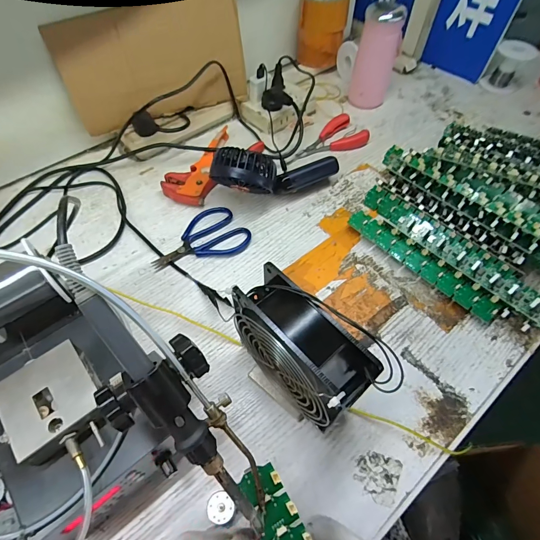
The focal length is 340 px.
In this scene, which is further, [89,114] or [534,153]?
[89,114]

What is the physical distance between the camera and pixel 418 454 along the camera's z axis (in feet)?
1.023

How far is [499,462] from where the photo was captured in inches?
28.53

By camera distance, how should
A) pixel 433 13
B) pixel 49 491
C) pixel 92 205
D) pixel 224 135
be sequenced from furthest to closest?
pixel 433 13 → pixel 224 135 → pixel 92 205 → pixel 49 491

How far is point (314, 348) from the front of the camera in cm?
26.4

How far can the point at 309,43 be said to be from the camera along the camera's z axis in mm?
638

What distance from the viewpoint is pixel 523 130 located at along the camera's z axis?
573mm

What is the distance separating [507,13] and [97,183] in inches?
27.08

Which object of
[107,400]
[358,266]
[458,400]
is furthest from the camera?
[358,266]

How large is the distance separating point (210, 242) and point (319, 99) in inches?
14.21

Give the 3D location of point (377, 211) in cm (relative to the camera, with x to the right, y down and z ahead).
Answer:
(14.4, -7.9, 47.5)

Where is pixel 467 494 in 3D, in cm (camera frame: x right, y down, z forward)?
(43.5, 49.8, 75.9)

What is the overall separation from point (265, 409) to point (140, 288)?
20.3cm

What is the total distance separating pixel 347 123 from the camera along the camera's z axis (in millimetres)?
575

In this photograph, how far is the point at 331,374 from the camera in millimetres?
257

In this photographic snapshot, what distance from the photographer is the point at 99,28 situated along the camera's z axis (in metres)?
0.448

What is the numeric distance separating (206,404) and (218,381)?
14.3 cm

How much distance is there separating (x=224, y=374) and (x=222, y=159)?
25.8cm

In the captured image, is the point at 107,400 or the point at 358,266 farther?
the point at 358,266

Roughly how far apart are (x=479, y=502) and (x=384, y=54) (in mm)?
906

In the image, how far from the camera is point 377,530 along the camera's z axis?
0.277 meters

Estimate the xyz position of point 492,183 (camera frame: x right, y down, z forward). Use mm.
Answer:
(270, -104, 433)

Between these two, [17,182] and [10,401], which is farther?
[17,182]
